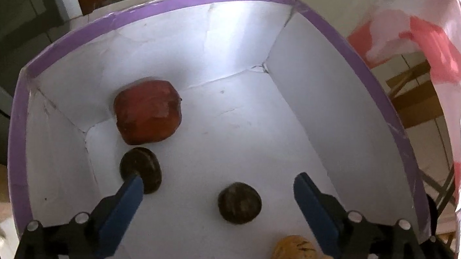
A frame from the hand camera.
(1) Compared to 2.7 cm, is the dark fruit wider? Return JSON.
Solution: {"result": true}
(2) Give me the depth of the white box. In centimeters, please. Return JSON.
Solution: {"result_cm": 14.6}
